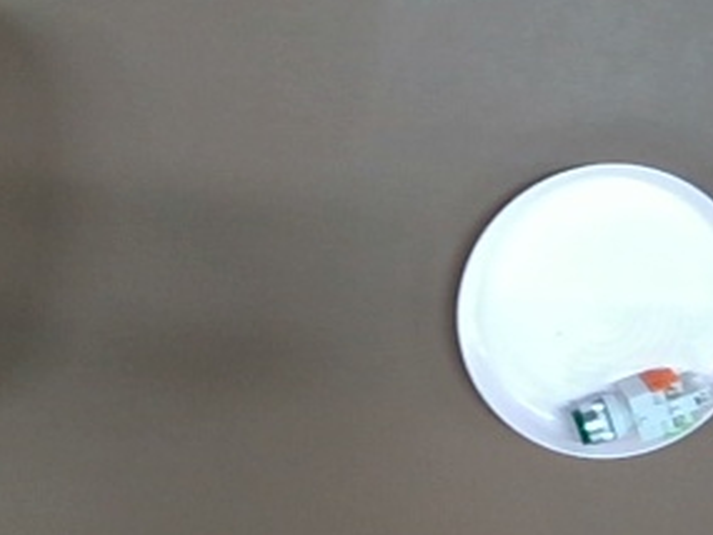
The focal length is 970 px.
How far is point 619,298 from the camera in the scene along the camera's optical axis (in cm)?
59.9

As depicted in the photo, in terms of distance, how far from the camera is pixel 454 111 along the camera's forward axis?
589 millimetres

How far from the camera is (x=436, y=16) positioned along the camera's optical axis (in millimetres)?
580

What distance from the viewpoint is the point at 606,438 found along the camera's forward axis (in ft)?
1.929

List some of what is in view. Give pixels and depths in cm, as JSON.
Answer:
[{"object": "pink plate", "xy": [596, 276], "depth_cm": 59.8}]

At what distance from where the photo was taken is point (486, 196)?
23.49 inches

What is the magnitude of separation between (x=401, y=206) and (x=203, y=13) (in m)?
0.167

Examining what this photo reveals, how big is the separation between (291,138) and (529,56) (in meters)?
0.153

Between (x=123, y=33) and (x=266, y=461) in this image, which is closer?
(x=123, y=33)

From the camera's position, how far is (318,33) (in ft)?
1.923

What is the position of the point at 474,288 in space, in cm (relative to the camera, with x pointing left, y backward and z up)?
(-7.3, -59.4, -1.3)

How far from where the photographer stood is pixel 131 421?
633 millimetres

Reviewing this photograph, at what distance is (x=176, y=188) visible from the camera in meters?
0.607

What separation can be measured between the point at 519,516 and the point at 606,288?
16.1cm

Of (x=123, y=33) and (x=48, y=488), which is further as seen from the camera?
(x=48, y=488)

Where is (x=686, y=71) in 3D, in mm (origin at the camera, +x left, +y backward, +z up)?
(-200, -577, 119)

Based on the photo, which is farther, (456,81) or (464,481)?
(464,481)

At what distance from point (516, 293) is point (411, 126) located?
0.123 meters
